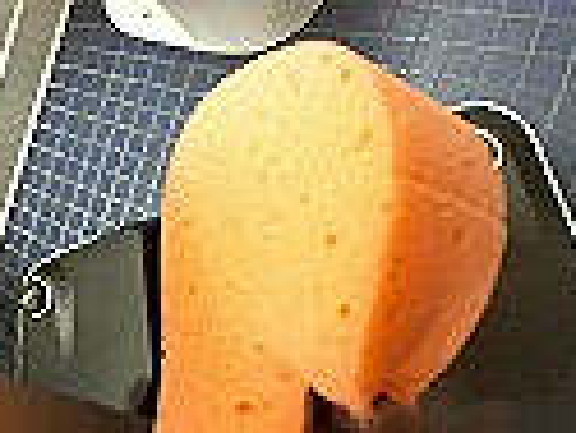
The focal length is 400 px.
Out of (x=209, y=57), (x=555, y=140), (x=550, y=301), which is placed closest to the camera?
(x=550, y=301)

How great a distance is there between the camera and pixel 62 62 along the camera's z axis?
37.55 inches

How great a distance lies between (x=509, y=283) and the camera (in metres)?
0.339

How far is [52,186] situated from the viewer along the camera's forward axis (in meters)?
0.925

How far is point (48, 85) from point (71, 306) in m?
0.706

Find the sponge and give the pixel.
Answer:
(320, 255)

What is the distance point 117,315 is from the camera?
0.475 metres

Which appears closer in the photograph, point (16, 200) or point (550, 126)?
point (550, 126)

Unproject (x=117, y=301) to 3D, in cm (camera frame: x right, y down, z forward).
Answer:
(-20.8, 10.4, 48.0)

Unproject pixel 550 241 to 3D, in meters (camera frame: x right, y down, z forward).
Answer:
(0.209, 0.020, 0.329)

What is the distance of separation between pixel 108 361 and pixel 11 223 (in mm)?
708

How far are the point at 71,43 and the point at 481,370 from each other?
1.065 meters

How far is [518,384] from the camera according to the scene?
326mm

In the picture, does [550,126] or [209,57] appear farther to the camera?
[209,57]

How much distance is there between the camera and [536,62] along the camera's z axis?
1.907 feet

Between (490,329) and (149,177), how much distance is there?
688 mm

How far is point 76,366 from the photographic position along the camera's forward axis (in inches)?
19.04

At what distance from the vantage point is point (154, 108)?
32.94 inches
